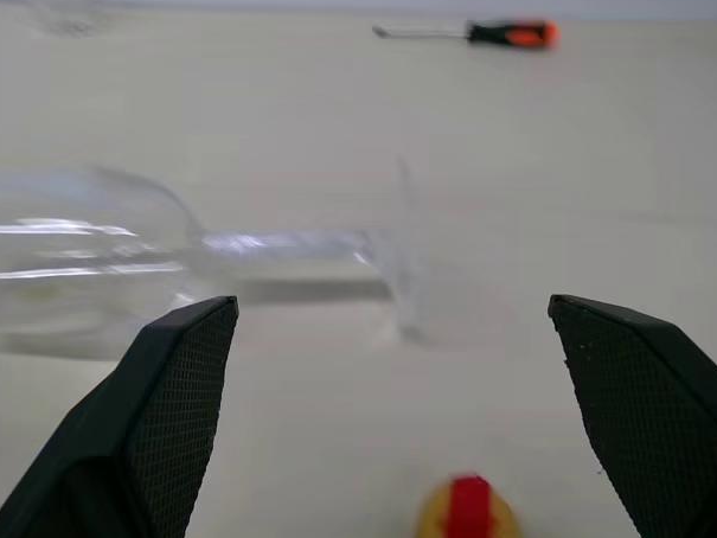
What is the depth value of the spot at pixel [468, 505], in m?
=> 0.148
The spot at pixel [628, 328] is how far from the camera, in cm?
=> 7.6
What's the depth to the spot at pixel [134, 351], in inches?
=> 2.7
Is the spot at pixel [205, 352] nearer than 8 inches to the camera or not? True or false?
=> True
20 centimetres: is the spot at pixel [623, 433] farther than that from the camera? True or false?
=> False
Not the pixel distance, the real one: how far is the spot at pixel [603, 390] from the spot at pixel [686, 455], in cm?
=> 2.0
